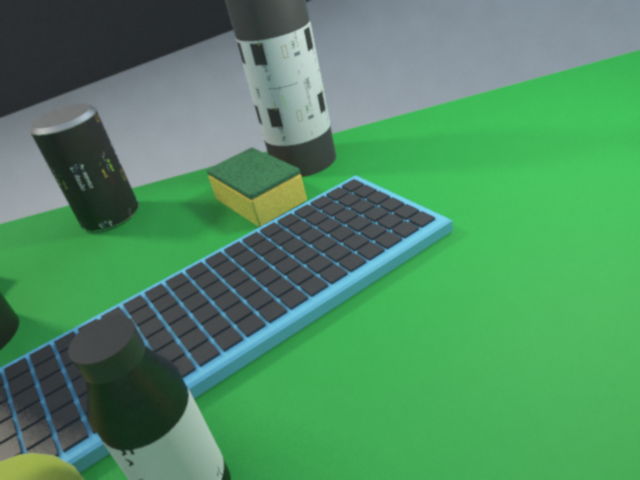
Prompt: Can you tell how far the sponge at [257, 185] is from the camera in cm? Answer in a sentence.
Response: The distance from the camera to the sponge at [257, 185] comes out to 52.3 cm.

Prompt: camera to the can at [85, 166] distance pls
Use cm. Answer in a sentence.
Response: Looking through the camera, the can at [85, 166] is about 54.3 cm away.

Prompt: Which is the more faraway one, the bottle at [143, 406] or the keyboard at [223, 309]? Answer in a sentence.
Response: Between the bottle at [143, 406] and the keyboard at [223, 309], the more distant from the lens is the keyboard.

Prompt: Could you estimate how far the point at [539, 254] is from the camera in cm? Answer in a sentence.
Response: The estimated depth of the point at [539, 254] from the camera is 42.2 cm.

